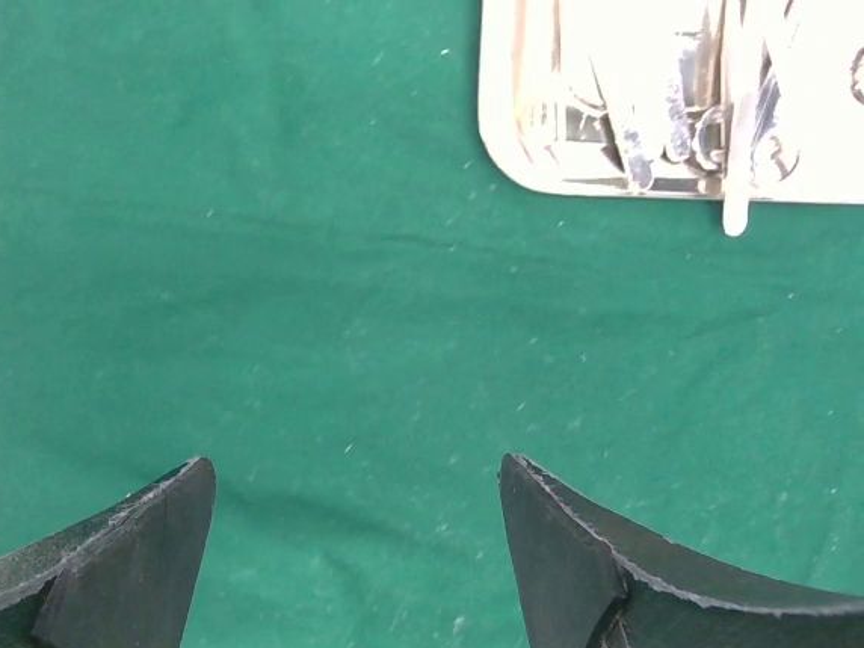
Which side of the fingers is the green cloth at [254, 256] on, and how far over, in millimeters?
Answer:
49 left
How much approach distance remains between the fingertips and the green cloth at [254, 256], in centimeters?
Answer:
12.4
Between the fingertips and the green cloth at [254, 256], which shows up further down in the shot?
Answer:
the fingertips
